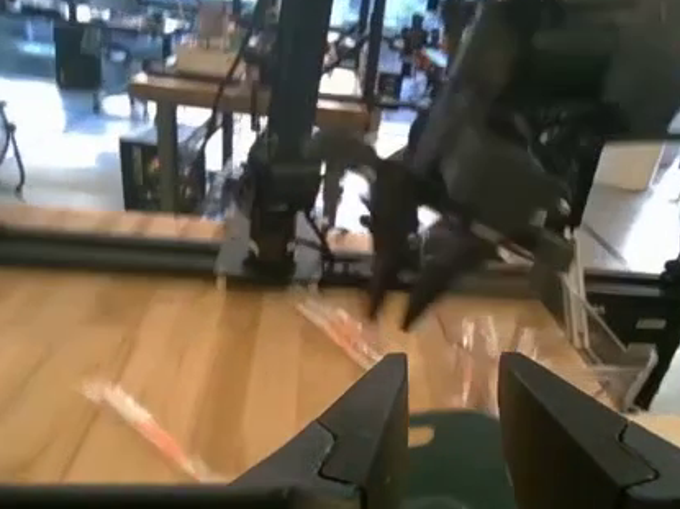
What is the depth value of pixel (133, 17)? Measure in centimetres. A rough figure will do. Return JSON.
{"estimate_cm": 402}
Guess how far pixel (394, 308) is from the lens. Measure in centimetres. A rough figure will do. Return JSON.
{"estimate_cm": 64}
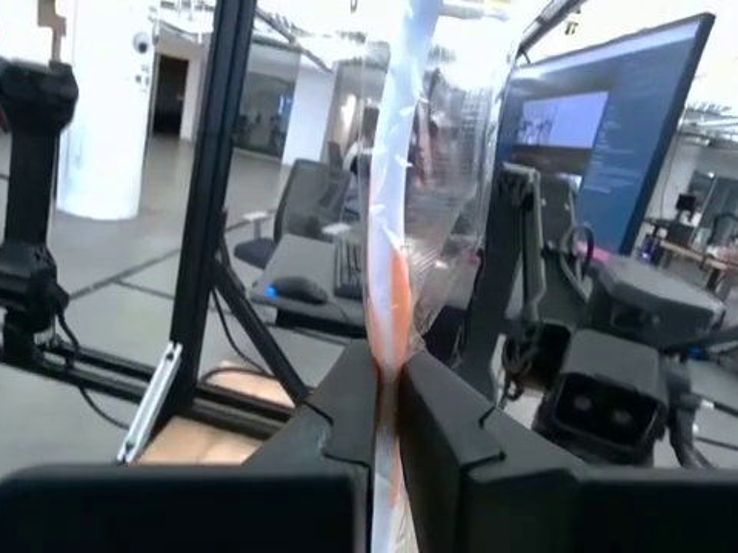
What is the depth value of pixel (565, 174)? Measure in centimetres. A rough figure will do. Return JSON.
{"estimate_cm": 103}
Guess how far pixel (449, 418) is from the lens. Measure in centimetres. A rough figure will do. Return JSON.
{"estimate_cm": 7}
